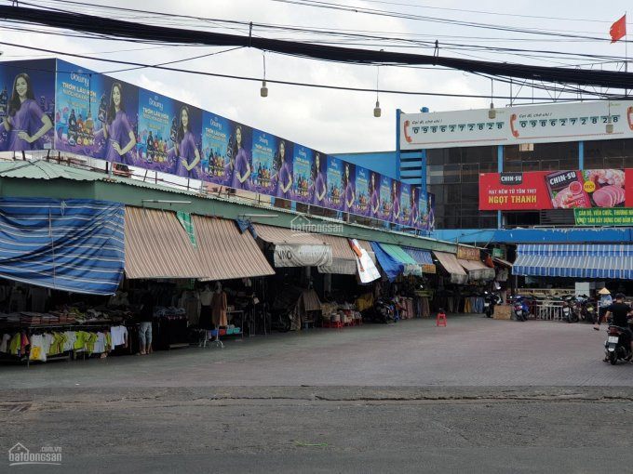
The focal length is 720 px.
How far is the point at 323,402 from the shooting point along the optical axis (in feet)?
37.7

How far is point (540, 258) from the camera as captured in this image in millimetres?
43062

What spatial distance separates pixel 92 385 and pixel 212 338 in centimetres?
857

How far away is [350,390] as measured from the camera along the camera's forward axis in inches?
492

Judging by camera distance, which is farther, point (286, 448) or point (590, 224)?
point (590, 224)

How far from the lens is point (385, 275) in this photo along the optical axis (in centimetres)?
2917

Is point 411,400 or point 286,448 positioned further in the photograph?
point 411,400

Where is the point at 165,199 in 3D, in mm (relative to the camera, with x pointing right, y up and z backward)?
(-3800, 947, -18172)

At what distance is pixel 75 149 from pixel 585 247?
3424 centimetres

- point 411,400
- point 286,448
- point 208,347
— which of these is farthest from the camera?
point 208,347

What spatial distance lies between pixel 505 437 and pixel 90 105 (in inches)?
475

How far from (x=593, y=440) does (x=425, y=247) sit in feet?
95.1

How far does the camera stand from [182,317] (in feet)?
63.7

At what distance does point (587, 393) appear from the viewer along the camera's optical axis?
12.5 meters

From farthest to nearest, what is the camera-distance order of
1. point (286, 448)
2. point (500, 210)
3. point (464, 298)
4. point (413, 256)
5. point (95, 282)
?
point (500, 210)
point (464, 298)
point (413, 256)
point (95, 282)
point (286, 448)

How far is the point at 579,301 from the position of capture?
3500 centimetres

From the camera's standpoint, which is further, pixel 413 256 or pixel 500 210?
pixel 500 210

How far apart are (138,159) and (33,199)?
3.06 meters

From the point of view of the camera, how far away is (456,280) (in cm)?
3703

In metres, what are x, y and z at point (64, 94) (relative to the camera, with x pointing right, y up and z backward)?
(-5.52, 3.13, -15.84)

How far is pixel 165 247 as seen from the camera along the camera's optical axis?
17484 millimetres

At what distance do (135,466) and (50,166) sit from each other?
35.0 ft

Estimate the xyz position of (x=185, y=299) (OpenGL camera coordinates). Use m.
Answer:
(-3.72, -1.79, -20.56)
